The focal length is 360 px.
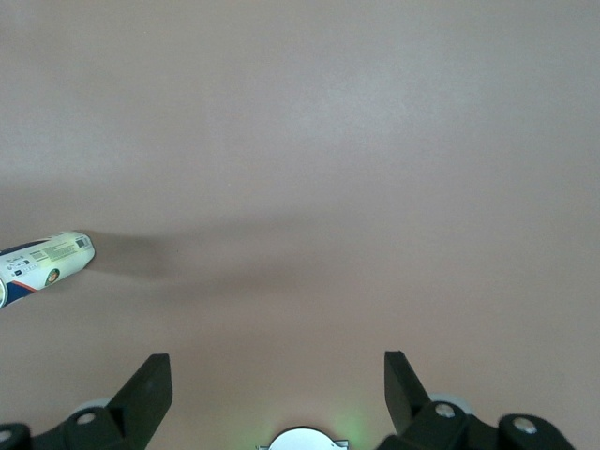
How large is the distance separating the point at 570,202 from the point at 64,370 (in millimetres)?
996

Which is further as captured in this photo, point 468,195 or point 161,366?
point 468,195

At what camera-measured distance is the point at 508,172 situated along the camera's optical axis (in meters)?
0.619

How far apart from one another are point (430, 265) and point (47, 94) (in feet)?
2.388

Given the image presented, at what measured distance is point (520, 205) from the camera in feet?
2.064

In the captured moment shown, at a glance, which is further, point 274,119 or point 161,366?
point 274,119

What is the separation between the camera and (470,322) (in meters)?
0.673

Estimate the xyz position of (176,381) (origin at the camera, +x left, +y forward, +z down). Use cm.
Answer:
(24.6, 70.7, 30.3)

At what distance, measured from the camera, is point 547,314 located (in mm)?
667

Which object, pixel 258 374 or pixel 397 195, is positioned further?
pixel 258 374

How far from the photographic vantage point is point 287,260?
2.152 feet

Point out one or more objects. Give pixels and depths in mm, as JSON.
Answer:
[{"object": "can", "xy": [47, 261], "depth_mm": 538}]

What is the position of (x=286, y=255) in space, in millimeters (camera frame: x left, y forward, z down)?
(28, 655, 52)

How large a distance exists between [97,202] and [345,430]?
64.4 cm

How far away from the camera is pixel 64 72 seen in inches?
23.69

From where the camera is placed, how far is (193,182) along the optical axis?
0.633 m

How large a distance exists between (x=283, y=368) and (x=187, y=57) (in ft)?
1.912

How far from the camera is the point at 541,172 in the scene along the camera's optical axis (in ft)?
2.027
